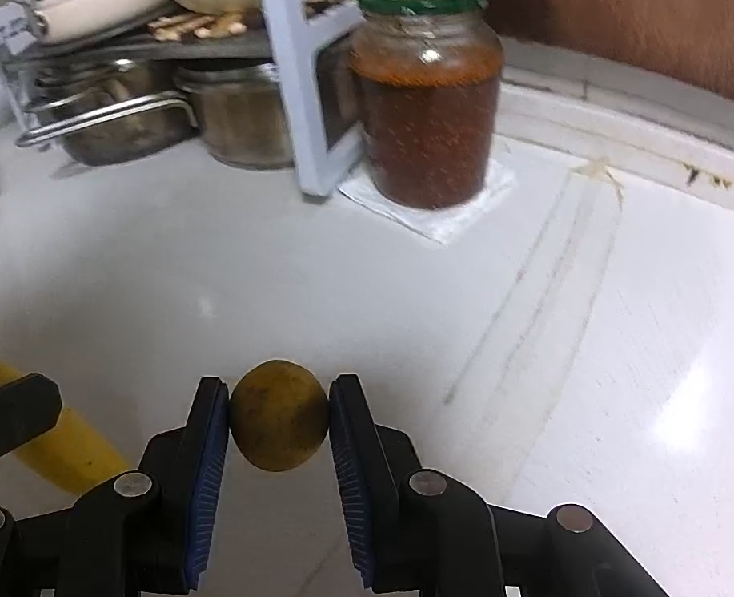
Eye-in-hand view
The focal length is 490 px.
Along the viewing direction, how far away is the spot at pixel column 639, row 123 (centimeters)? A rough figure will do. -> 34 centimeters
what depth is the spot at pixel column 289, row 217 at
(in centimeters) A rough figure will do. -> 35 centimeters
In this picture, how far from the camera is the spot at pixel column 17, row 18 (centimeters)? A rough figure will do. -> 41 centimeters
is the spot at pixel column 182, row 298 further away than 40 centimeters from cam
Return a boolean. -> False
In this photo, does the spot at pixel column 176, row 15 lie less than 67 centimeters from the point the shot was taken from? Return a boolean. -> True
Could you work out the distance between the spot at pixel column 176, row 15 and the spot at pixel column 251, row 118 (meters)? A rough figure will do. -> 0.12 meters
